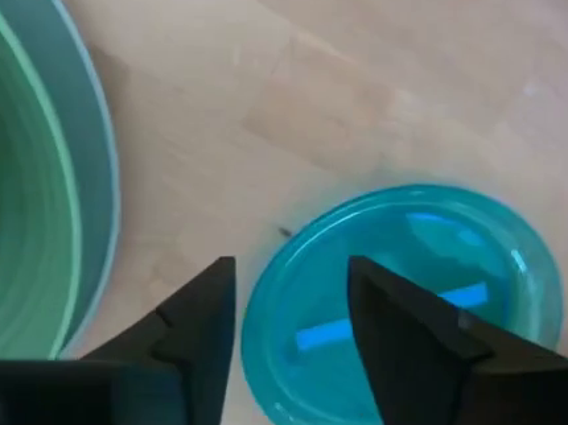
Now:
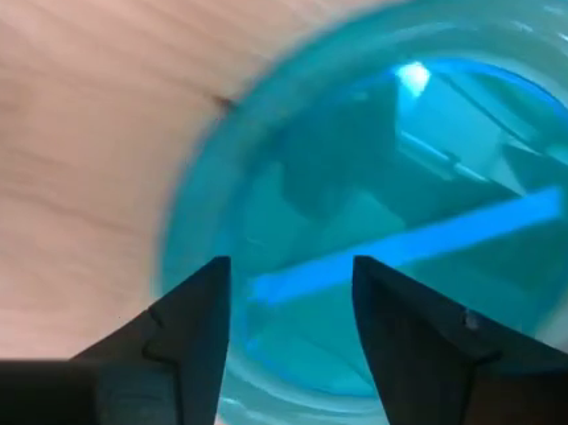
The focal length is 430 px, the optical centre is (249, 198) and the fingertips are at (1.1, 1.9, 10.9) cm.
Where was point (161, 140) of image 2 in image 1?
[251, 251]
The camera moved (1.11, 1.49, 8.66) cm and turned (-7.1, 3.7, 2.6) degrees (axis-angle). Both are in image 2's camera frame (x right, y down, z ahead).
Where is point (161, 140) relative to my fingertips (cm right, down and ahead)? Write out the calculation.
Match in image 1: (251, 251)
Lens distortion: small
Corrected for the turn = (251, 251) rotated by (7.1, -3.7, -2.6) degrees = (224, 198)
Disparity in x = 224 - 161 = 63 px
Pixels from centre = 224 - 249 = -25 px
Depth = (focal length * move right - pixels from centre * move ahead) / disparity = (430 * 1.11 - (-25) * 8.66) / 63 = (477.3 - (-216.5)) / 63 = 693.8 / 63 = 11.0 cm
Right of the camera = (x - centre x) * depth / focal length = (161 - 249) * 11.0 / 430 = -2.3 cm
Down from the camera = (y - centre y) * depth / focal length = (140 - 198) * 11.0 / 430 = -1.5 cm
From the fingertips = (right, down, depth) - fingertips = (-2.3, -1.5, 11.0) - (1.1, 1.9, 10.9) = (-3.4, -3.4, 0.1) cm
Between the fingers? no
